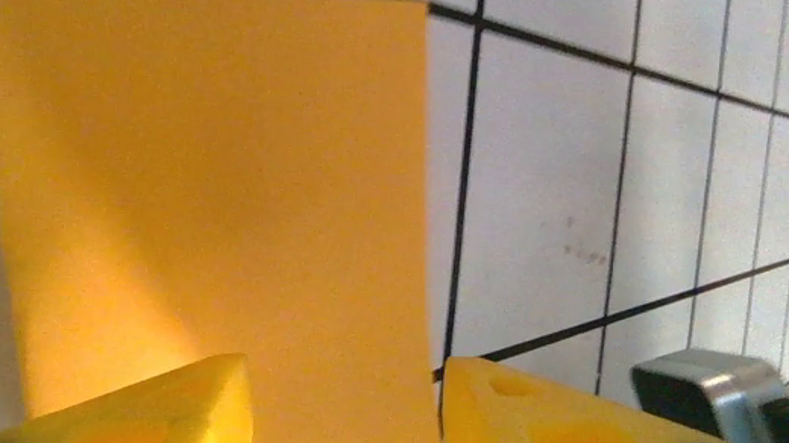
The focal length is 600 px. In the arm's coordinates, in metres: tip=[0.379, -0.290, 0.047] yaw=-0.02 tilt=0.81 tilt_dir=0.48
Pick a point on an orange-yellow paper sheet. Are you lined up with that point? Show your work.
Orange-yellow paper sheet: at (210, 150)
Going straight down, the gripper lands at: (220, 320)
Gap right in the picture ≈ -0.002 m
Gap up in the picture ≈ 0.035 m
Picture right, in the arm's axes = (cos(yaw), sin(yaw)) = (cos(-0.02), sin(-0.02)) = (1.000, -0.020)
Picture up, in the arm's axes = (-sin(yaw), cos(yaw)) = (0.020, 1.000)
Move = gap right × picture right + gap up × picture up = -0.002 × (1.000, -0.020) + 0.035 × (0.020, 1.000) = (-0.001, 0.035) m
Target = tip + move = (0.379, -0.290) + (-0.001, 0.035) = (0.378, -0.255) m
Length of the move = √((-0.001)² + 0.035²) = 0.035 m
Lined up (within 0.02 m)? 0.035 ≥ 0.02, so no
